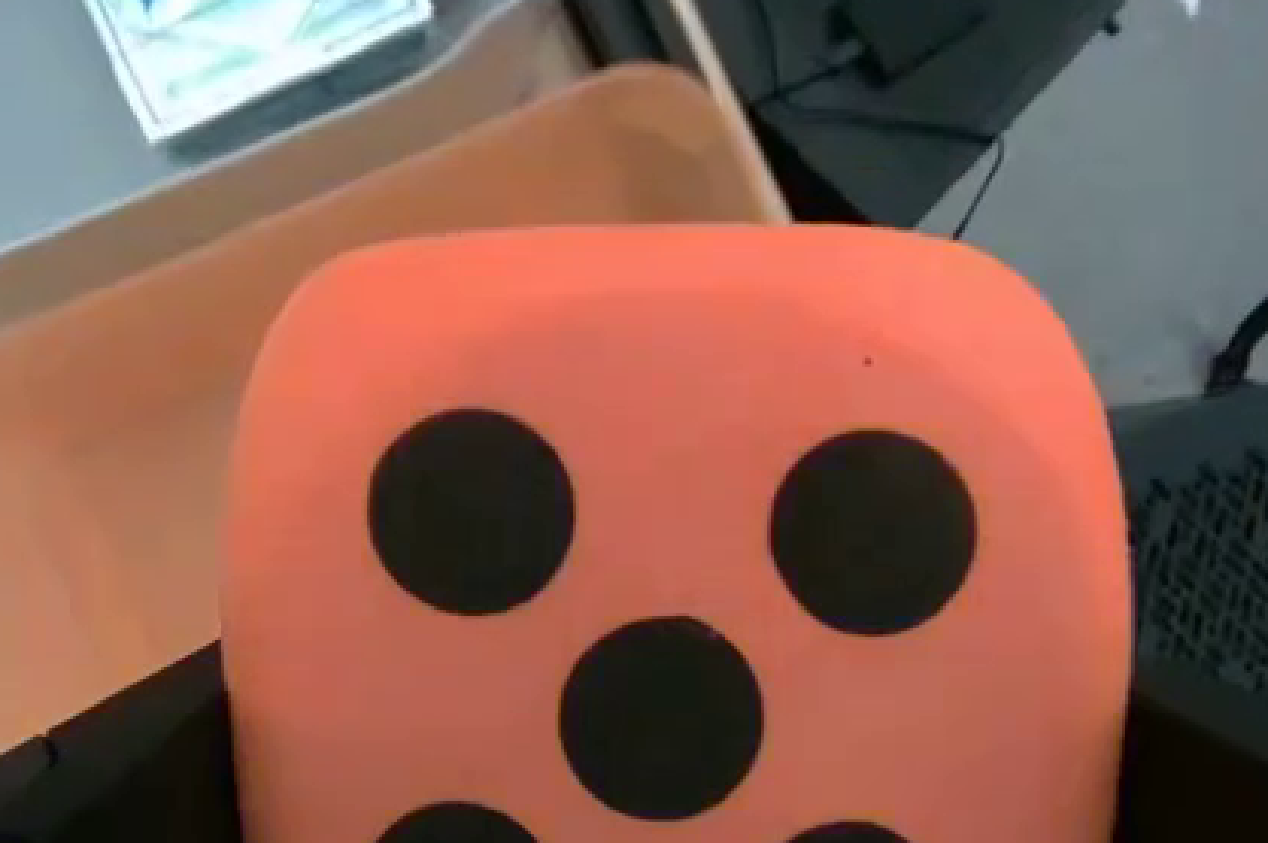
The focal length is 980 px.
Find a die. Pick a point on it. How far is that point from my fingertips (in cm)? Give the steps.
Where the fingertips would meet: pixel (654, 655), depth: about 10.9 cm
Die: pixel (671, 526), depth: about 7.6 cm
Forward = object depth - fingertip depth = 7.6 - 10.9 = -3.3 cm
Right of the fingertips: about -0.2 cm
Down from the fingertips: about -1.6 cm
Straight-line distance = sqrt(forward^2 + right^2 + down^2) = sqrt((-3.3)^2 + (-0.2)^2 + (-1.6)^2) = 3.7 cm
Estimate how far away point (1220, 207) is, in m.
1.150
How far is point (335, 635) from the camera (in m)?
0.077
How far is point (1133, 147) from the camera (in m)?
1.144
